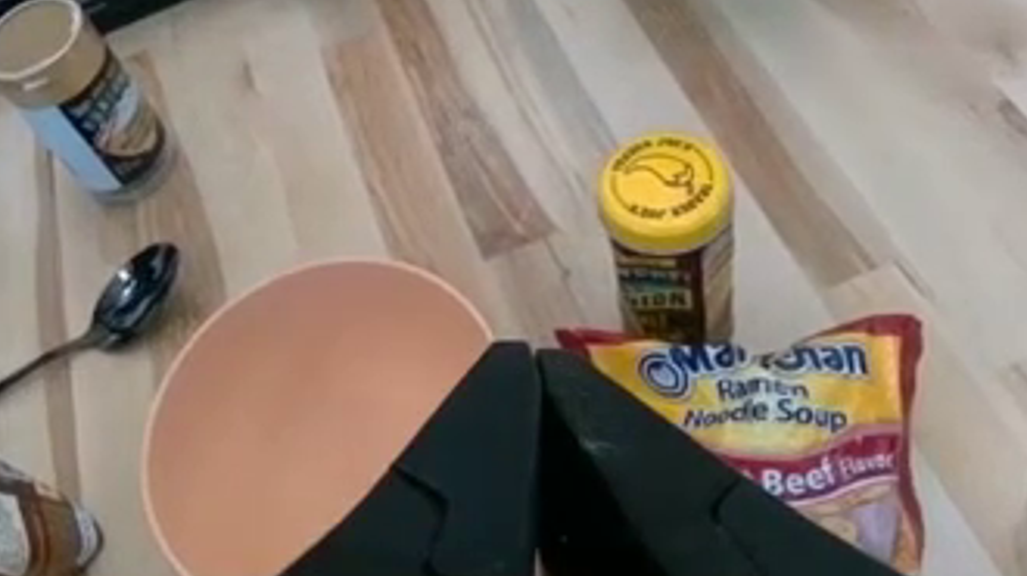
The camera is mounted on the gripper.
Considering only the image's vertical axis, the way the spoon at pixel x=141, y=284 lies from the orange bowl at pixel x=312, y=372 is up.
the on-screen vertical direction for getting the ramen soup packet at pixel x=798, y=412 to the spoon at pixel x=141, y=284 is up
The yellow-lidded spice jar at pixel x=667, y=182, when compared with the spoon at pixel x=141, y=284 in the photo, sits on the right.
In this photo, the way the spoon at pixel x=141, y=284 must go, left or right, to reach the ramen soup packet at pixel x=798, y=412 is right.
